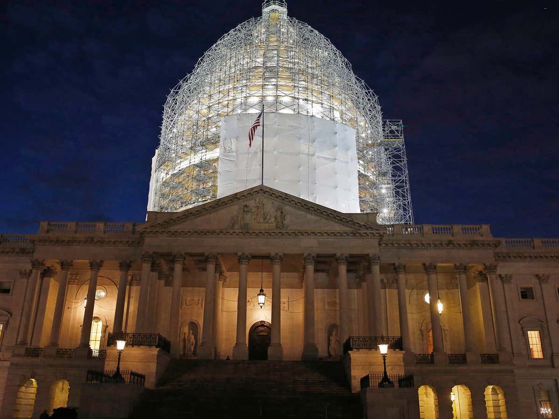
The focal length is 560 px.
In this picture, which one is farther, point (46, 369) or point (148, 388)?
point (46, 369)

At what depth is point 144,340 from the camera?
34804 millimetres

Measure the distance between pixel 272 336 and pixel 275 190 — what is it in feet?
34.0

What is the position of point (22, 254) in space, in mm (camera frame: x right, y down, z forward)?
(-21519, 3798, 46483)

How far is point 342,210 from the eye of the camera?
5111 cm

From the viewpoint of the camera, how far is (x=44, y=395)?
38766 millimetres

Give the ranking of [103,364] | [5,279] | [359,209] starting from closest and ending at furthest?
[103,364]
[5,279]
[359,209]

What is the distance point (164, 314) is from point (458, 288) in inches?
939

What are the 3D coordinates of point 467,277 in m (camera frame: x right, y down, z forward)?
(15.26, 5.50, 45.54)

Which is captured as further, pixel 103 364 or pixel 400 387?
pixel 103 364

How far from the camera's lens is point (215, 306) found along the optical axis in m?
41.2

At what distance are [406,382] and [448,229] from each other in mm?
17262

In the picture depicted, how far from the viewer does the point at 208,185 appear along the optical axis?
54.5 m

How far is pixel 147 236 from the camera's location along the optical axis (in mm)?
40570

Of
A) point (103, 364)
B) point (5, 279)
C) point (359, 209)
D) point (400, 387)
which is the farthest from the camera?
point (359, 209)

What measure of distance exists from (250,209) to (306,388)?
1391 cm

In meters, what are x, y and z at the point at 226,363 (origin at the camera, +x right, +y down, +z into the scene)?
(-3.40, 9.82, 35.46)

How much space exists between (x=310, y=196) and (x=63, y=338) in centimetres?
2396

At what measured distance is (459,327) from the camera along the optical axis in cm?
4566

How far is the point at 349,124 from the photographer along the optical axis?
5769 centimetres

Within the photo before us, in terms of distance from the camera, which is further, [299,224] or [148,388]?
[299,224]

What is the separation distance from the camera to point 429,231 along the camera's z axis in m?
43.4

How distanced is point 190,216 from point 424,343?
71.0 ft
